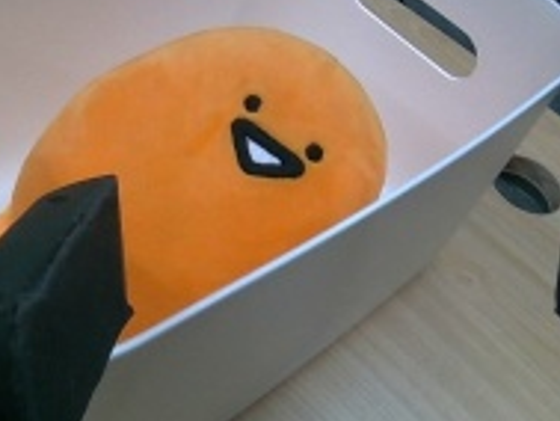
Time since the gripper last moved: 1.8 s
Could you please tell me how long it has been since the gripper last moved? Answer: 1.8 s
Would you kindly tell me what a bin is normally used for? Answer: Storing or holding items.
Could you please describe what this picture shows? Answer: An orange plush toy with a simple black-and-white face sits inside a white bin on a light wooden surface, with a dark gripper finger at the lower left.
Which object has the greater depth, point (386, 99) or the plush toy at (202, 158)? Tell me briefly. Answer: It's point (386, 99).
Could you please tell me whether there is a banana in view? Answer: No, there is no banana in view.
